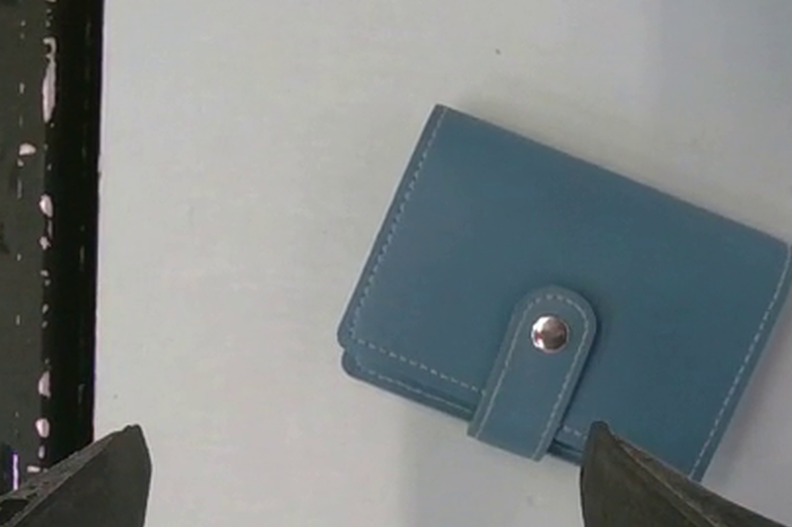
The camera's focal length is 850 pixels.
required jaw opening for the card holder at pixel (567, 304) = 10.3 cm
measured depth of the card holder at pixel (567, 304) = 21.7 cm
